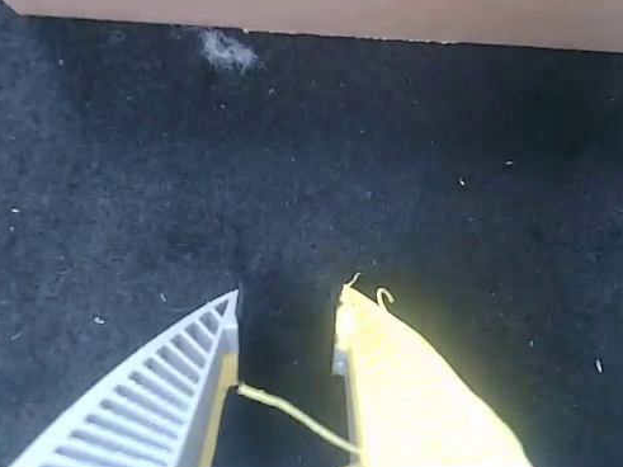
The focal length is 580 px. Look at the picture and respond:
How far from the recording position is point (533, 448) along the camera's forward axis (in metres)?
0.16

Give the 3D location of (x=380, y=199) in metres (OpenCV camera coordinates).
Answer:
(0.020, -0.010, 0.166)

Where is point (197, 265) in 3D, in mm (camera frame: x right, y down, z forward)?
(-32, 9, 160)

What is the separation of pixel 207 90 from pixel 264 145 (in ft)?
0.07

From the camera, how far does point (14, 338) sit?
15.4 cm

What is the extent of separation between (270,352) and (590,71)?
0.13 m

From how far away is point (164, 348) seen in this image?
110 millimetres

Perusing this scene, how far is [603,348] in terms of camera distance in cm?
16.7

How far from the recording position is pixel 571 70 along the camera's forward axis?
0.574 feet

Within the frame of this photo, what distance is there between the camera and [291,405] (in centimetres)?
16.0

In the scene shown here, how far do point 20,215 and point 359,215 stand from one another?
0.09 meters

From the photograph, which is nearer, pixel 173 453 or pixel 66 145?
pixel 173 453

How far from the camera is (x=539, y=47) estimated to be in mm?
176

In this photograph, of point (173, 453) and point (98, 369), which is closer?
point (173, 453)

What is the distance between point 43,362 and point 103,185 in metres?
0.05

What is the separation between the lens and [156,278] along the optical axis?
0.16 meters

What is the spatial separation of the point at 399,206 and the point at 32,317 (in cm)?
10.5

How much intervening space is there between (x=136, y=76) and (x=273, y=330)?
0.08 meters

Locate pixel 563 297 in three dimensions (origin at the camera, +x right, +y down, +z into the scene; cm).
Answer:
(7.2, 1.8, 16.8)

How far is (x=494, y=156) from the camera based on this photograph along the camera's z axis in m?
0.17
